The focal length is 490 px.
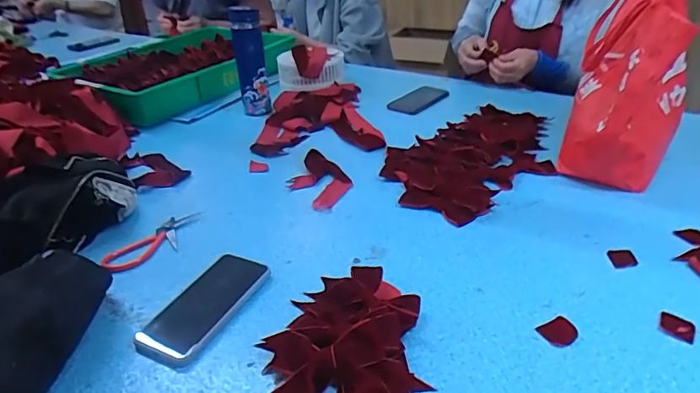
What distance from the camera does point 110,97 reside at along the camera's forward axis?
39.87 inches

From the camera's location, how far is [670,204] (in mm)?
728

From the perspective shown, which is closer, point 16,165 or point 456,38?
point 16,165

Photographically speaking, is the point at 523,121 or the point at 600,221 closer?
the point at 600,221

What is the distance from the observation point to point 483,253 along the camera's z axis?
0.652 meters

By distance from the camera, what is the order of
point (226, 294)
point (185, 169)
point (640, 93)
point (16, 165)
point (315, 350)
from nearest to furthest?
point (315, 350) → point (226, 294) → point (640, 93) → point (16, 165) → point (185, 169)

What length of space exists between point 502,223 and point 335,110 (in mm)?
488

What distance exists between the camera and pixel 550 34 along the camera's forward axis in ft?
3.883

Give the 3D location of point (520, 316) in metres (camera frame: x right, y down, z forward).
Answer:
(0.193, 0.136, 0.558)

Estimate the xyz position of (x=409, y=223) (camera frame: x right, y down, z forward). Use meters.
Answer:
(0.087, 0.039, 0.720)

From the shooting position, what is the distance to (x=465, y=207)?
0.732 metres

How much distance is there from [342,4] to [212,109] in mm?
610

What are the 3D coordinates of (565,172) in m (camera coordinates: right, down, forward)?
(0.353, -0.039, 0.809)

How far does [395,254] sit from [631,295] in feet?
0.928

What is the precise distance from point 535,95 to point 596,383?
0.778 metres

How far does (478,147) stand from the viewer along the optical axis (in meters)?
0.852

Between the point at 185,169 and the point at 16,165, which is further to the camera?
the point at 185,169

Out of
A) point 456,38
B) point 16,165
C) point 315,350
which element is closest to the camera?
point 315,350

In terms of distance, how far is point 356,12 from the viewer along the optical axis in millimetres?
1534

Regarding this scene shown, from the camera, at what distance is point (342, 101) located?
1.099 m

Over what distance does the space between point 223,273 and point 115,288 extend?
0.440ft

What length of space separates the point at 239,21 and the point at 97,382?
0.713 metres

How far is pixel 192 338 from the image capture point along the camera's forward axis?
54.3 cm
